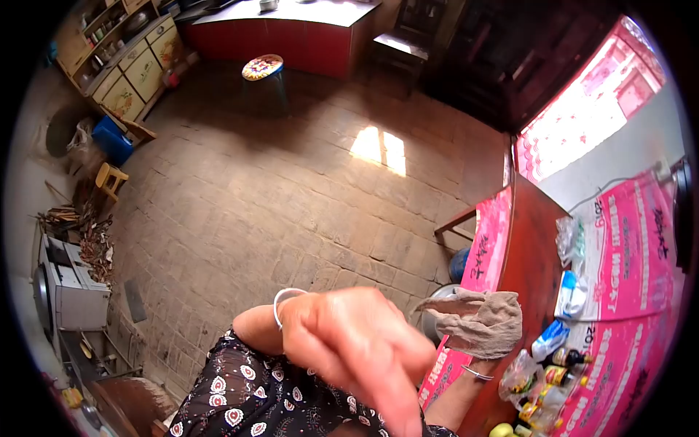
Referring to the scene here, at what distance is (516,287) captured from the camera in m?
0.538

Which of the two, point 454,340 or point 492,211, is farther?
point 492,211

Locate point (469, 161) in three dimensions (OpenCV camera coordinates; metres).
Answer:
(0.990, -0.457, 1.628)

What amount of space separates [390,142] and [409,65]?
734 millimetres

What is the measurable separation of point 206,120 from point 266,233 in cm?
114.1

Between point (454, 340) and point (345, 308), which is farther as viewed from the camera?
point (454, 340)

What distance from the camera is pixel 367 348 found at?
0.270 ft

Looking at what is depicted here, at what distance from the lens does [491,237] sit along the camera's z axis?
2.375ft

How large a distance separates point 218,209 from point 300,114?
0.925m

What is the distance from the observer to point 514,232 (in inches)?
23.56

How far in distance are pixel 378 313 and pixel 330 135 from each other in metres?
1.602

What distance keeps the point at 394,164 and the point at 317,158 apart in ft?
1.756

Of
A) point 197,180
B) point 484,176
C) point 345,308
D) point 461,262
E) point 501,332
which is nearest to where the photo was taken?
point 345,308

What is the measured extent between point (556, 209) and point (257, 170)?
68.49 inches

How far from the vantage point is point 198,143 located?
1457 millimetres

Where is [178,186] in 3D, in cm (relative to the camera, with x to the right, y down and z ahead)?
(-136.2, -24.4, 140.5)

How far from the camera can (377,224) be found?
139.9 centimetres

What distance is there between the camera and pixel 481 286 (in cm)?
65.4

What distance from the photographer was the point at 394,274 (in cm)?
130.7

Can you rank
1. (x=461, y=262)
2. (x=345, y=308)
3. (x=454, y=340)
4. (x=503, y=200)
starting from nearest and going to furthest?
1. (x=345, y=308)
2. (x=454, y=340)
3. (x=503, y=200)
4. (x=461, y=262)

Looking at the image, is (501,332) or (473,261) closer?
(501,332)

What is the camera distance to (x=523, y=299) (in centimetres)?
52.6

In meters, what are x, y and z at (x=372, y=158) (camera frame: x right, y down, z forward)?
(0.162, -0.407, 1.521)
